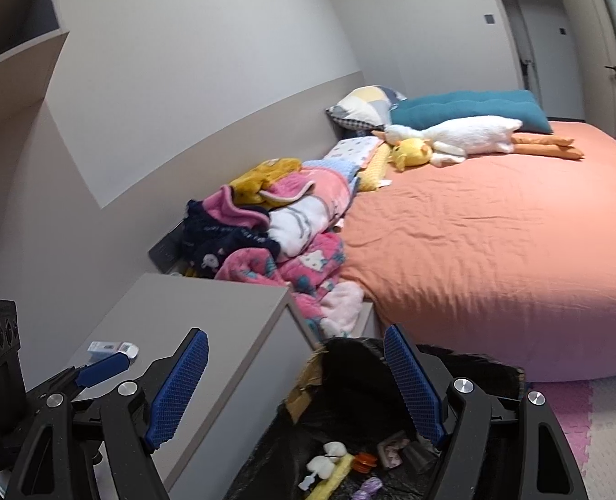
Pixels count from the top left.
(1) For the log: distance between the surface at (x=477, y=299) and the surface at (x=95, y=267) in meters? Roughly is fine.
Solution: Approximately 0.97 meters.
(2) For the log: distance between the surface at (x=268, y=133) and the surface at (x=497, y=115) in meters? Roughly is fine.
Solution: Approximately 1.24 meters.
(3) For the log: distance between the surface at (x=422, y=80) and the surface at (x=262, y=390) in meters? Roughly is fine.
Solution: Approximately 2.73 meters.
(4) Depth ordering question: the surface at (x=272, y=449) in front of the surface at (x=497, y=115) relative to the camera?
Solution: yes
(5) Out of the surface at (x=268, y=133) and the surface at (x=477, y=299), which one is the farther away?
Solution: The surface at (x=268, y=133) sits farther back.
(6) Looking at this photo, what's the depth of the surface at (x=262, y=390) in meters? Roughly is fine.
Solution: It's 0.36 meters away.
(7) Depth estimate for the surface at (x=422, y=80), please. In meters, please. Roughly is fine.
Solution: The depth is 2.10 meters.
